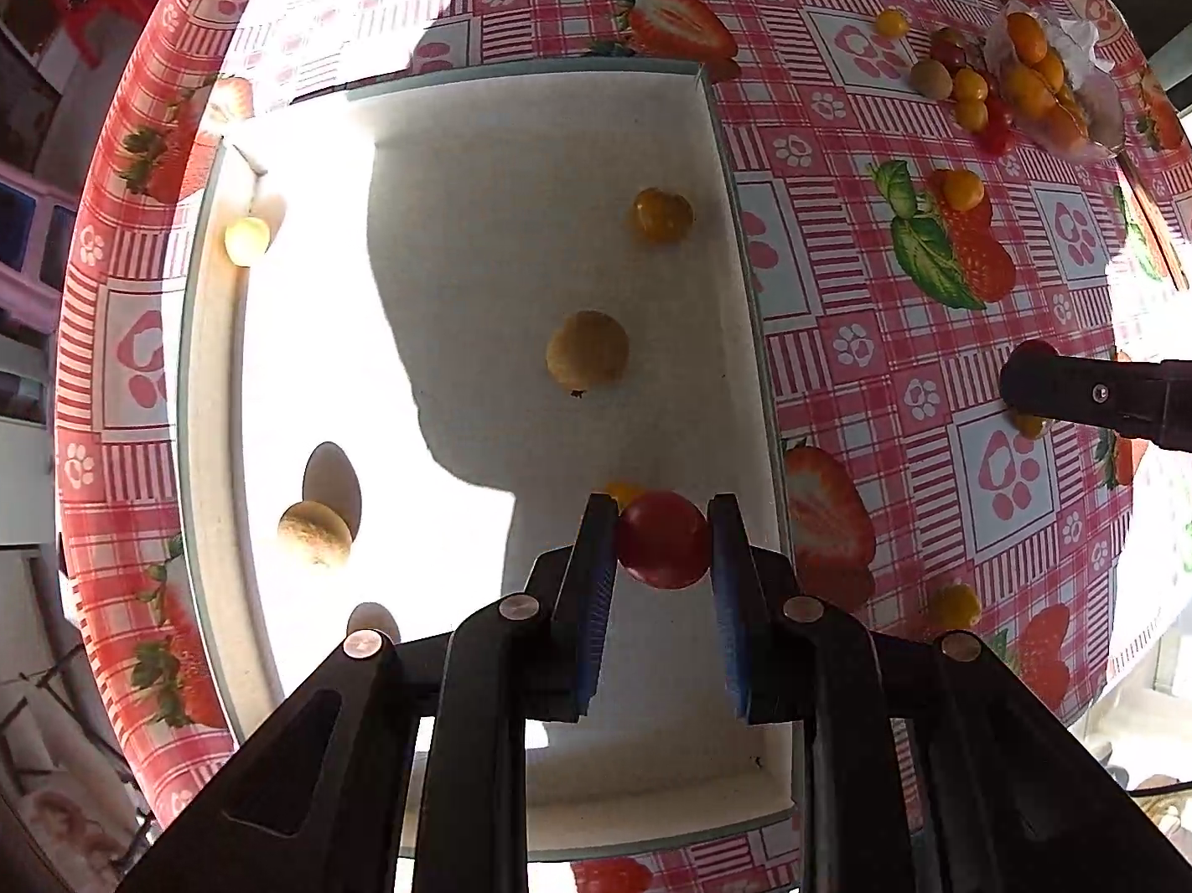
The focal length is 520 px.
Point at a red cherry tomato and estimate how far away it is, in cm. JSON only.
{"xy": [663, 536], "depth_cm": 10.9}
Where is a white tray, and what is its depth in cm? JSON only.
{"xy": [738, 279], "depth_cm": 17.2}
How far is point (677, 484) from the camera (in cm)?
18.0
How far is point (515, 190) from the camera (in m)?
0.189
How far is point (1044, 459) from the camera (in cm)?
21.5
